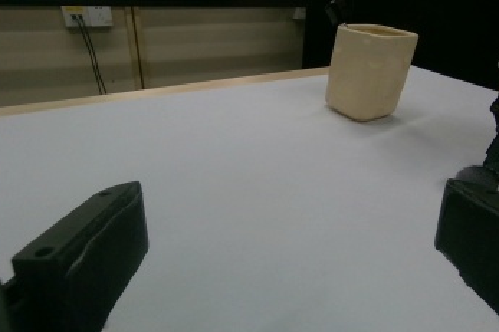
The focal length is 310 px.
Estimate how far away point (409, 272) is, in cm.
21.1
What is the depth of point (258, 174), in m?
0.297
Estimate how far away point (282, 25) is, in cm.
174.2
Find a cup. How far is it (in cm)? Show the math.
Pixel: (373, 51)
Endpoints: (331, 64), (404, 80)
Apparent size = √((404 − 331)² + (80 − 64)²) = 75 px
Real size ≈ 9.5 cm
Distance = focal length × real size ÷ apparent size = 310 × 9.5 ÷ 75 = 39.3 cm
